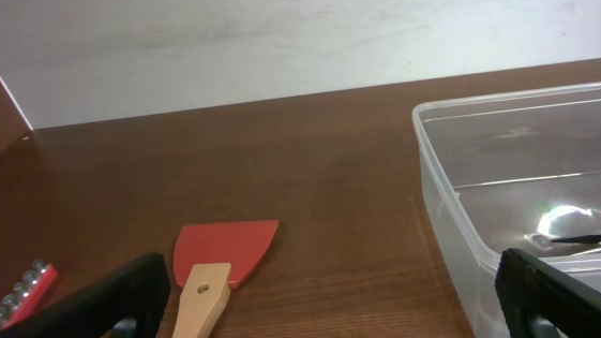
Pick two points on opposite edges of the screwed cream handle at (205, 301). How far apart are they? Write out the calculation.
Actual span ≈ 3.6 cm
Edges: (180, 296), (225, 305)
Span in pixels = √((225 − 180)² + (305 − 296)²) = 46 px
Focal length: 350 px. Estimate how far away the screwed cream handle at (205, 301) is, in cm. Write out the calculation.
Depth = focal length × actual span ÷ span in pixels = 350 × 3.6 ÷ 46 = 27.4 cm
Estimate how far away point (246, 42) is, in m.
0.57
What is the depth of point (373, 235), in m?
0.33
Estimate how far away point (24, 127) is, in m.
0.62
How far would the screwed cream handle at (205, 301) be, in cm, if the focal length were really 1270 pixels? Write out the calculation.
Depth = focal length × actual span ÷ span in pixels = 1270 × 3.6 ÷ 46 = 99.4 cm
